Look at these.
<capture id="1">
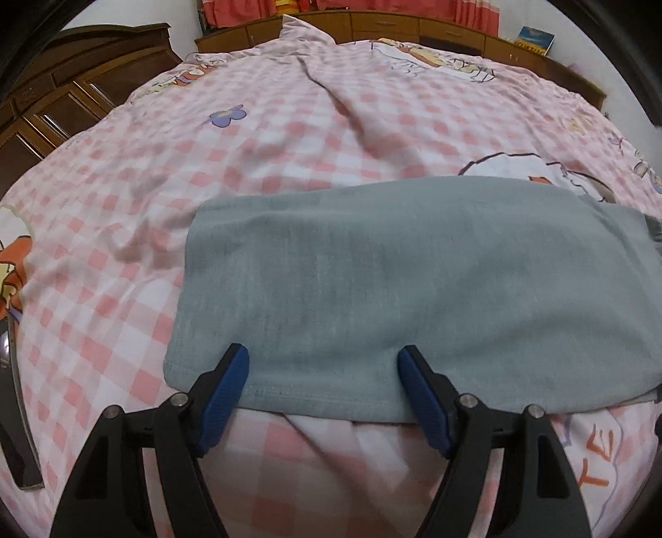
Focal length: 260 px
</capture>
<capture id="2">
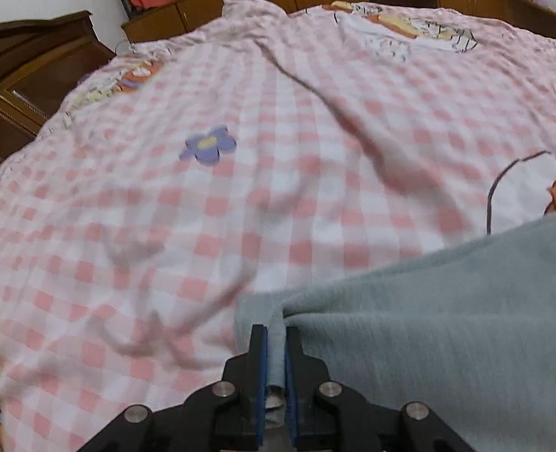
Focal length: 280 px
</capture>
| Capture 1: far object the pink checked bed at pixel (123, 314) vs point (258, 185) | point (258, 185) |
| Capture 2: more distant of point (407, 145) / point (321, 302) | point (407, 145) |
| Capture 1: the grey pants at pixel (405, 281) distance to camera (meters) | 0.115 |
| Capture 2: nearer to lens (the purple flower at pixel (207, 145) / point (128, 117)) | purple flower at pixel (207, 145) |
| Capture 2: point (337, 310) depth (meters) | 0.128 |
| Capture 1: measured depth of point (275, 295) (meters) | 0.117 |
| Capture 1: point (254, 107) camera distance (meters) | 0.225 |
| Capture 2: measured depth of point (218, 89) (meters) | 0.331 |
